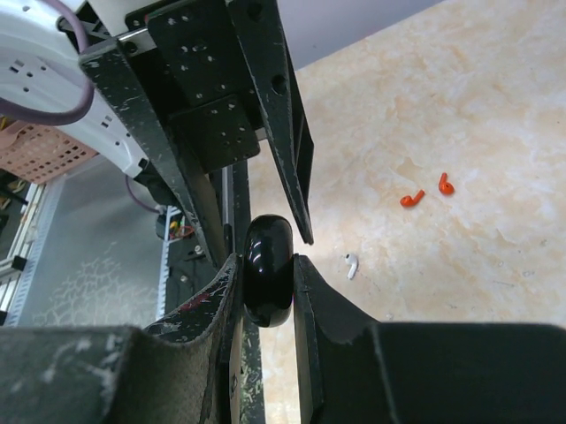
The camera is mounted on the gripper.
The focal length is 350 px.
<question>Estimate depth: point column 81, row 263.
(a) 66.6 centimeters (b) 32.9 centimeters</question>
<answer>(a) 66.6 centimeters</answer>
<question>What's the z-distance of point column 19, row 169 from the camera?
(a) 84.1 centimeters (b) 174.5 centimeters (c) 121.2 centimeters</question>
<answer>(a) 84.1 centimeters</answer>
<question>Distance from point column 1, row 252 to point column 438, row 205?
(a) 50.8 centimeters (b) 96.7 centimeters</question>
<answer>(b) 96.7 centimeters</answer>
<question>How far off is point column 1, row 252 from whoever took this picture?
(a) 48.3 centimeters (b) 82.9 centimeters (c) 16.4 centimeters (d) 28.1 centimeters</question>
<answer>(b) 82.9 centimeters</answer>
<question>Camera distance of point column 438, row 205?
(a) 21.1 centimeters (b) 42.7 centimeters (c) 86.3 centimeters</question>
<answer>(b) 42.7 centimeters</answer>
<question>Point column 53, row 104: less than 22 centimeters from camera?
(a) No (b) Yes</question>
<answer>(a) No</answer>
